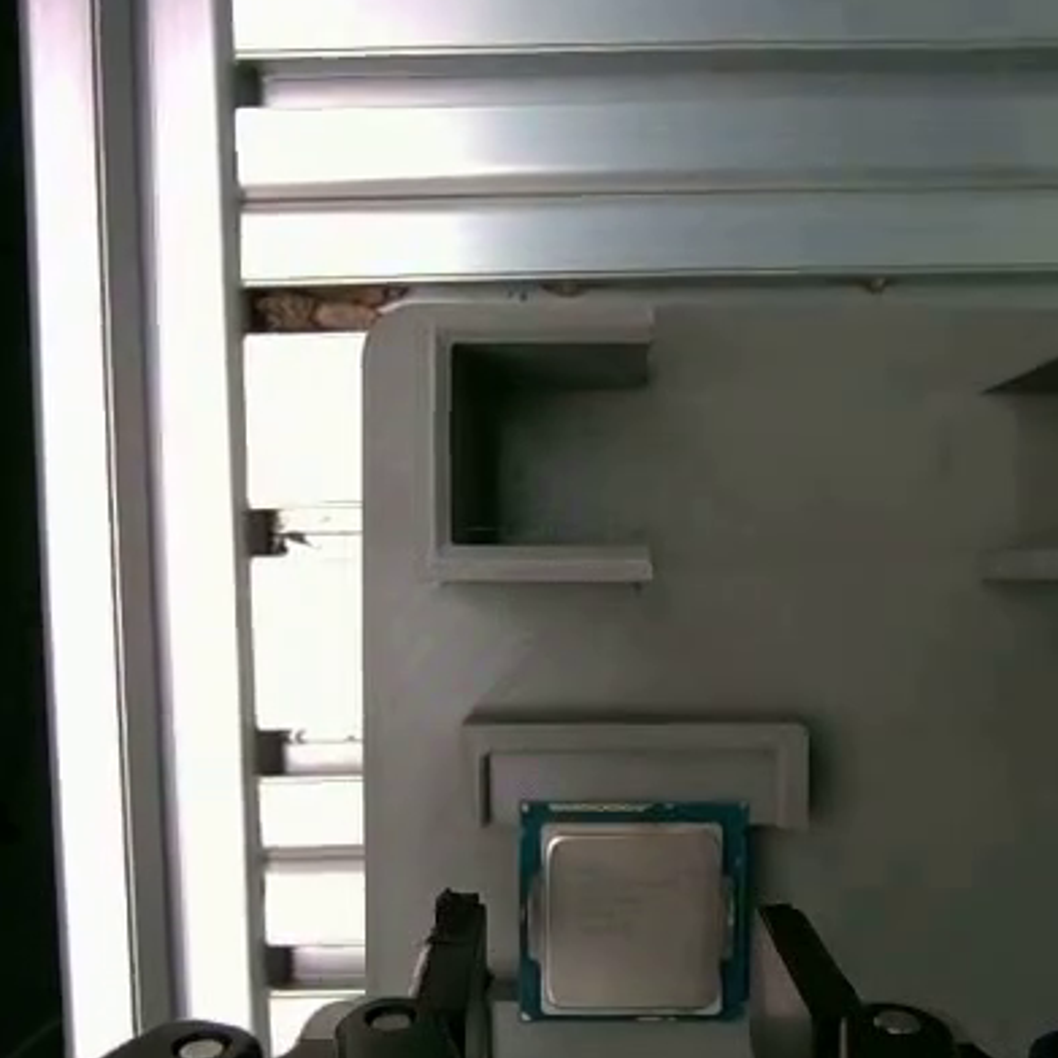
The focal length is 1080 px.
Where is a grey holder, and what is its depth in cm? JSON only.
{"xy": [639, 761], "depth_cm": 17.9}
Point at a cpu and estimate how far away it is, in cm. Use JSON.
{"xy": [634, 918], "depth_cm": 17.6}
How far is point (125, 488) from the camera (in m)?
0.193
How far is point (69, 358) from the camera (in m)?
0.191
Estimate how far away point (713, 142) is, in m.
0.191
